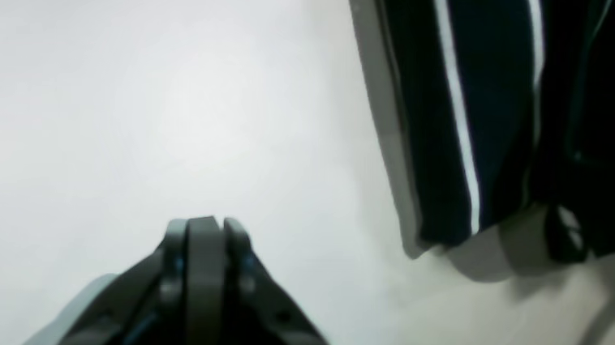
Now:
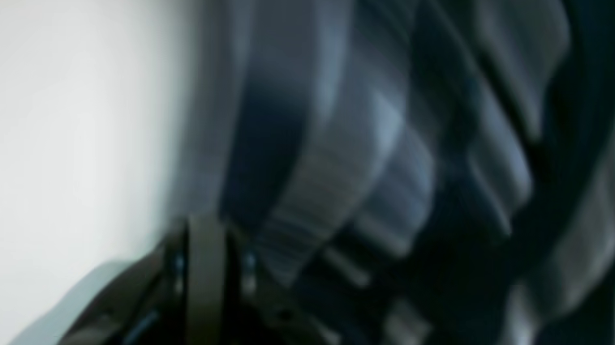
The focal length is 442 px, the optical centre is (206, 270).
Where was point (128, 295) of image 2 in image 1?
on the gripper
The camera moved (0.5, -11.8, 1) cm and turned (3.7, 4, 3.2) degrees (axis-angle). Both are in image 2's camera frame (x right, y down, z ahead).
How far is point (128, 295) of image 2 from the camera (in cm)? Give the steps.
Same point in image 1: it moves with the camera, so can't triangulate
Depth by eye ≈ 9.2 cm
